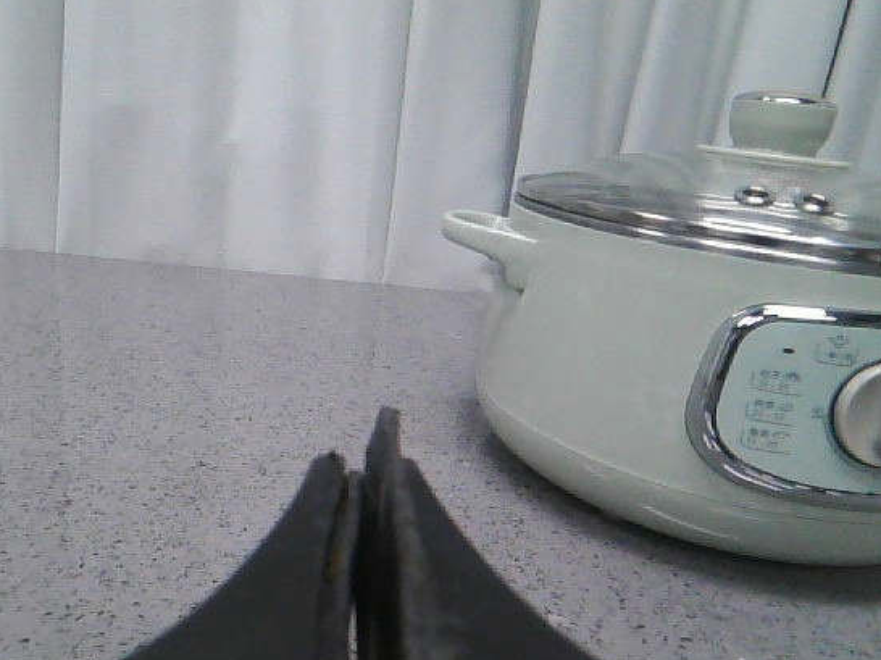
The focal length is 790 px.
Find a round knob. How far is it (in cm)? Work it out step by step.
Pixel: (783, 121)
Edge pixels: (778, 154), (785, 95)
Apparent size = sqrt((785 - 778)^2 + (154 - 95)^2) = 59 px
Real size ≈ 2.7 cm
Distance from the camera = focal length * real size / apparent size = 790 * 2.7 / 59 = 36.2 cm
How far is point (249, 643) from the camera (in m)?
0.068
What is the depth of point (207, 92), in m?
0.725
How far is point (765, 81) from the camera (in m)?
0.732
